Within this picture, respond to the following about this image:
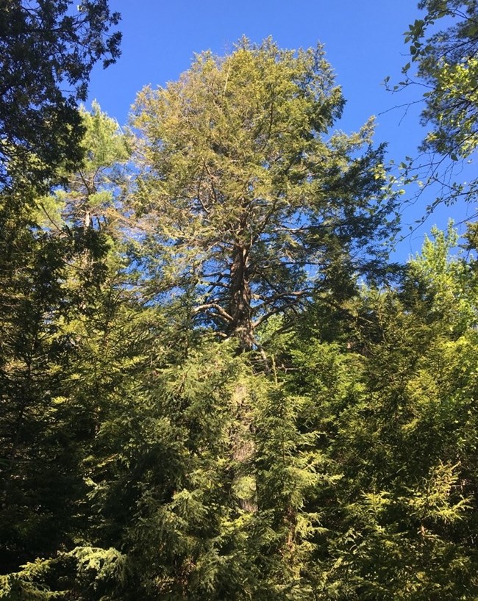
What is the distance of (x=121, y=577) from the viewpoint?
4.60 metres

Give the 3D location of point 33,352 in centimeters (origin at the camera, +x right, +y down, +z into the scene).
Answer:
(-339, 85, 700)

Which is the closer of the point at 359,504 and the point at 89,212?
the point at 359,504

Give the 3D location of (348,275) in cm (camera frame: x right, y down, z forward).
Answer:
(290, -67, 1119)

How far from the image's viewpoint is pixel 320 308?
11.8 m

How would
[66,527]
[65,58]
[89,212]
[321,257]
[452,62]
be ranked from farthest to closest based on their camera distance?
[89,212], [321,257], [65,58], [66,527], [452,62]

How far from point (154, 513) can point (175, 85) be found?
1127 centimetres

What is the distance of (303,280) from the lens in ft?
41.5

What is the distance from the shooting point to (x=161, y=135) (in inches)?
440

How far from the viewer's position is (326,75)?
484 inches

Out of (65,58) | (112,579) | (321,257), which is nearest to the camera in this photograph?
(112,579)

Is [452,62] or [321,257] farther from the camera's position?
[321,257]

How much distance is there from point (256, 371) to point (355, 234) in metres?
4.50

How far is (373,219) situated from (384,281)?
169 centimetres

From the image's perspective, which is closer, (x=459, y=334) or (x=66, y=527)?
(x=66, y=527)

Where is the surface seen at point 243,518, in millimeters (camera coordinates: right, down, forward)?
(56, 3004, 5852)

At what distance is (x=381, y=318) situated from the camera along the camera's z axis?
8953 millimetres

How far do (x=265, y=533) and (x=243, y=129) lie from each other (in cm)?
953

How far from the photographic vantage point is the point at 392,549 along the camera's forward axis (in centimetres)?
588

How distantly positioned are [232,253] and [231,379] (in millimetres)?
6338

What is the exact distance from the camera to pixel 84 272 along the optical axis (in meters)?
8.16

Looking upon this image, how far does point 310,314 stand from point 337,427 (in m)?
3.42

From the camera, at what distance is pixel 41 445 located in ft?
22.3
